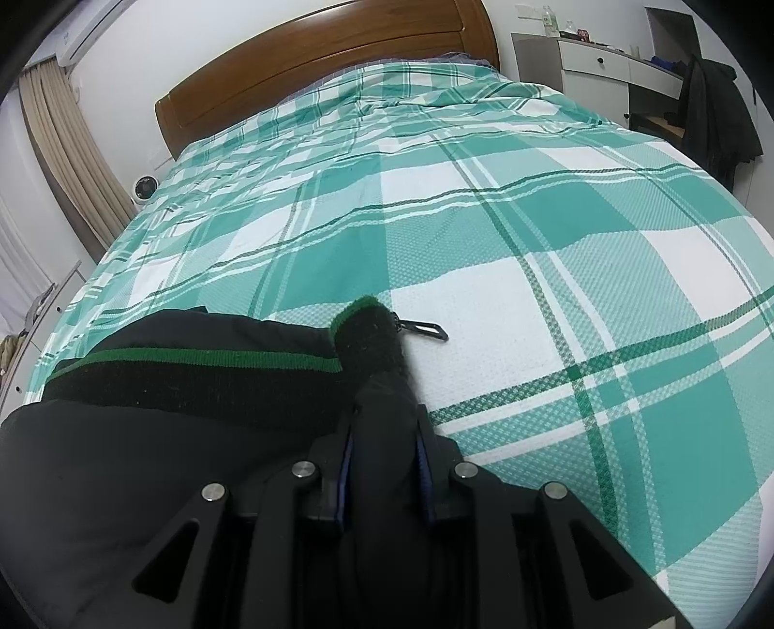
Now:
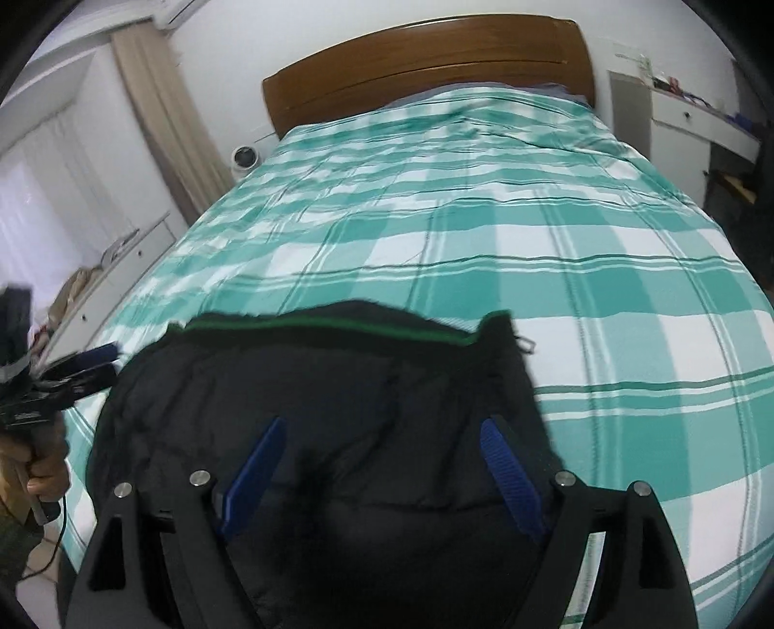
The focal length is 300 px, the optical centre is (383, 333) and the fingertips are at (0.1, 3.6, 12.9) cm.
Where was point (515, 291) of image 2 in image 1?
[412, 241]
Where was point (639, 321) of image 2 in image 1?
[617, 243]
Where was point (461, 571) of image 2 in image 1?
out of view
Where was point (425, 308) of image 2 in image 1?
[277, 298]
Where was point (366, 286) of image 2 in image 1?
[213, 287]
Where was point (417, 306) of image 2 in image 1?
[267, 297]
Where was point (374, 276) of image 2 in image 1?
[225, 272]
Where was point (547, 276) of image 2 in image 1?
[458, 212]
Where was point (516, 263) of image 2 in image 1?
[410, 208]
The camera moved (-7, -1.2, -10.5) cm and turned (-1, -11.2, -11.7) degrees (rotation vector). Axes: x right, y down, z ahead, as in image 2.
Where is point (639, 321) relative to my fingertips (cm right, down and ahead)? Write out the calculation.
In image 1: (617, 243)
Lens distortion: too large to triangulate
Depth by eye ~ 21.4 cm
Right of the camera ~ 25.2 cm
Down from the camera ~ -1.2 cm
From the fingertips = (right, down, depth) - fingertips = (25.2, -1.2, 21.4) - (0.1, 3.6, 12.9) = (25.1, -4.8, 8.5) cm
Between the fingers? no
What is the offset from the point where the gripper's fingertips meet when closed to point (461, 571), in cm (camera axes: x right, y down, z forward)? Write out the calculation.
In image 1: out of view, so can't triangulate
Depth by eye ~ 11.4 cm
Right of the camera ~ 4.0 cm
Down from the camera ~ 12.2 cm
From the fingertips = (right, down, depth) - fingertips = (4.0, 12.2, 11.4) - (0.1, 3.6, 12.9) = (3.9, 8.6, -1.5) cm
Between the fingers? no
